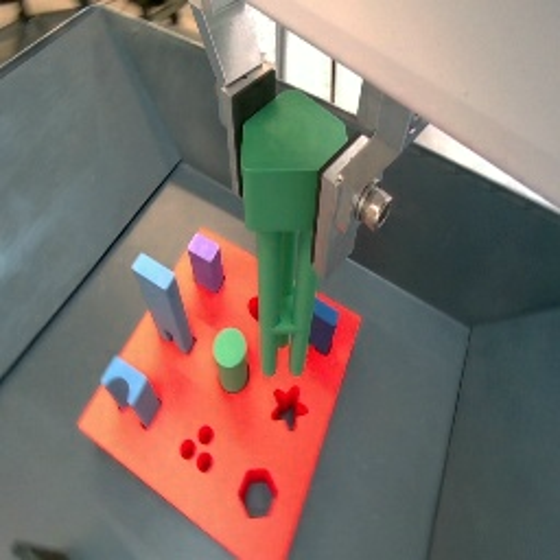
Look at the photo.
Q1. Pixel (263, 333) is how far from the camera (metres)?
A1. 0.208m

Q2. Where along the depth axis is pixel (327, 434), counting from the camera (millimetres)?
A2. 401mm

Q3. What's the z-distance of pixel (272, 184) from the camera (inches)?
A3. 5.1in

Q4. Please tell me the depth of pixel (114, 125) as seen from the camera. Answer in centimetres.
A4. 51.7cm

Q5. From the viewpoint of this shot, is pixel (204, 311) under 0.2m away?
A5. no

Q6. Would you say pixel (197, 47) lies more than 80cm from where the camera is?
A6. no

